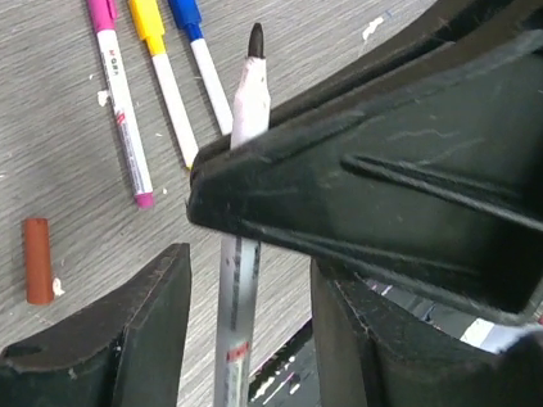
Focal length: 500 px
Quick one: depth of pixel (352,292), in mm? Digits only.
107

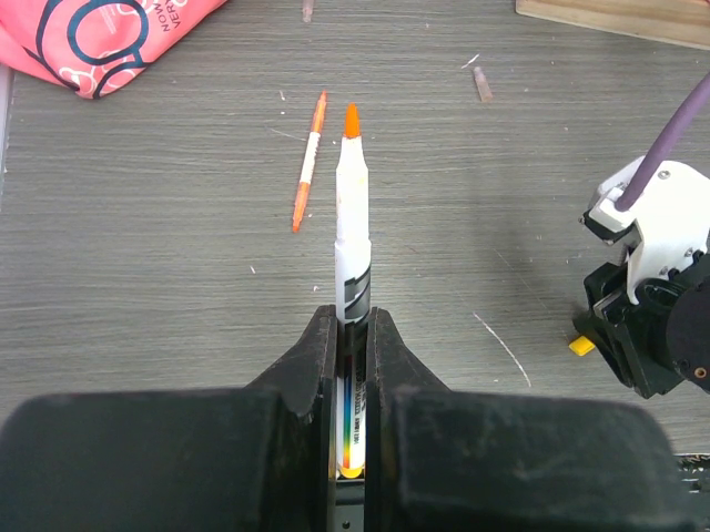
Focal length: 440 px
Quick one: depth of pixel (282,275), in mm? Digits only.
379

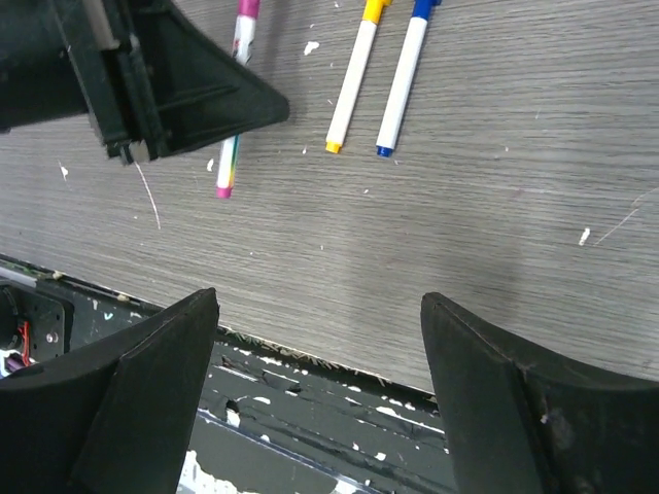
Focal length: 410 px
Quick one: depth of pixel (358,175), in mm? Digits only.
237

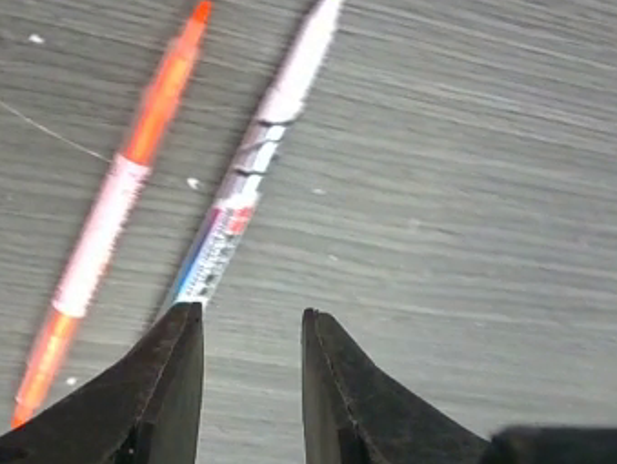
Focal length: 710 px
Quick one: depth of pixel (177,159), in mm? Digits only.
195

